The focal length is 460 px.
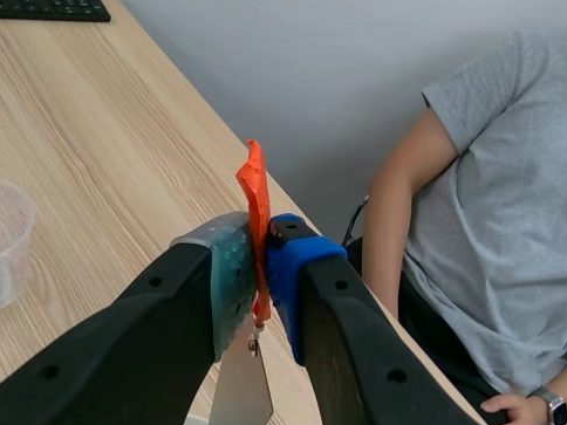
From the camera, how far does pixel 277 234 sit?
116mm

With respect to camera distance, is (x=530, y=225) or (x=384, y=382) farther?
(x=530, y=225)

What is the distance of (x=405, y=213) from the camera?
0.792 meters

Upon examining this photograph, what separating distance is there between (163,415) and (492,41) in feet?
3.125

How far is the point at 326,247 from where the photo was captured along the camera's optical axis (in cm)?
10.5

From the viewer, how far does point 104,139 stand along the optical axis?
1.852 ft

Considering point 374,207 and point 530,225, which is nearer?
point 530,225

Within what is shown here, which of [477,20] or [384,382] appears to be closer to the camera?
[384,382]

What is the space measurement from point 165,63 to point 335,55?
1.132 feet

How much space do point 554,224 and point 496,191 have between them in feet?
0.342

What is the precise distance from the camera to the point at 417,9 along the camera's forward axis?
82.8 cm

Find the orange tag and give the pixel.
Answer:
(254,218)

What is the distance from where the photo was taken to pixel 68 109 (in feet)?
1.886

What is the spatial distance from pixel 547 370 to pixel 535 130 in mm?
440

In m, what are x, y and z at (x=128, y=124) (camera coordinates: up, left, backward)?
(0.112, 0.198, -0.597)

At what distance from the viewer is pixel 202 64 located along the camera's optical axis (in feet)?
3.038

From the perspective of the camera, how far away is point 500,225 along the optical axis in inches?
28.39

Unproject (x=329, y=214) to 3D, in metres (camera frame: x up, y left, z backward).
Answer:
(-0.006, -0.122, -1.202)
